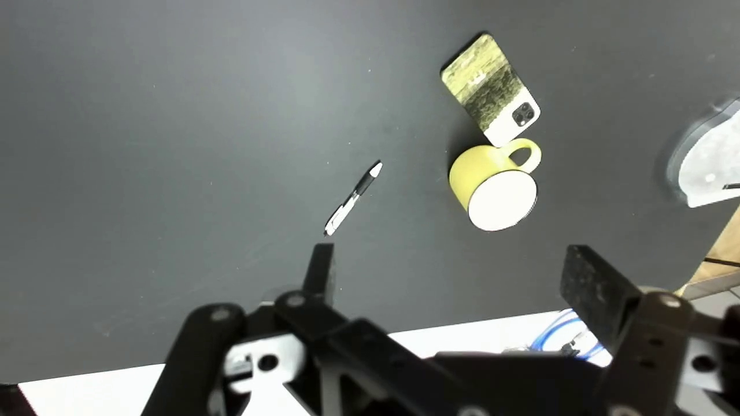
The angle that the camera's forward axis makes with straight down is 37 deg.
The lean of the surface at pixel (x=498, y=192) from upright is 88 deg.
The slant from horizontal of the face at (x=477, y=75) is 1 deg.
